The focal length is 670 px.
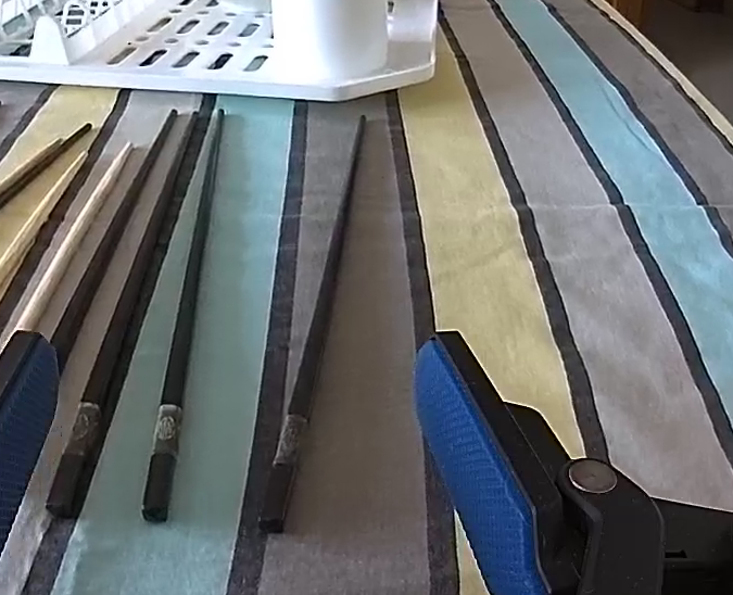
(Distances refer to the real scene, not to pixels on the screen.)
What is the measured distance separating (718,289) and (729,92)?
238.0 centimetres

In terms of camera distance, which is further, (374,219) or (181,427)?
(374,219)

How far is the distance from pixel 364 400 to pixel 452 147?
168mm

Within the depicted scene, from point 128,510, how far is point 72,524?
1.6cm

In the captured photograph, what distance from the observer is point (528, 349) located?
23.4cm

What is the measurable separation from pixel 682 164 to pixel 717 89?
7.457 feet

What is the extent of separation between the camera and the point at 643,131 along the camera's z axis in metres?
0.361

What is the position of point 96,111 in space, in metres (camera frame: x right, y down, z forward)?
(-0.150, -0.102, 0.341)

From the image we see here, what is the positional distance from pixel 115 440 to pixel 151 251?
3.60 inches

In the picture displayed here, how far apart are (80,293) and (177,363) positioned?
5.1 cm

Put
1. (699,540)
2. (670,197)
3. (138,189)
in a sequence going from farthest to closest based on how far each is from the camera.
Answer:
(670,197) → (138,189) → (699,540)

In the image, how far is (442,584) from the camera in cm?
16.6

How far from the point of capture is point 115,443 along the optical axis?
7.42 inches

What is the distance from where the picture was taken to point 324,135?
0.333m

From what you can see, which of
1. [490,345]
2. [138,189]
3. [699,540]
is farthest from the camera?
[138,189]

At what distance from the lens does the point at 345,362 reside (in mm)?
225

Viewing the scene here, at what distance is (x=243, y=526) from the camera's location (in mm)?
175

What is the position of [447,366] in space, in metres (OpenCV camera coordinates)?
(0.013, 0.011, 0.109)

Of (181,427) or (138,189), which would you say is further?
(138,189)

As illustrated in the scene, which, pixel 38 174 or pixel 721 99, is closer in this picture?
pixel 38 174

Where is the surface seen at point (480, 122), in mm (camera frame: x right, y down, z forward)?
(64, -93, 356)

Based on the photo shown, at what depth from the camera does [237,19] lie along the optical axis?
1.465 ft

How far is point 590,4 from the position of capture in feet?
1.754
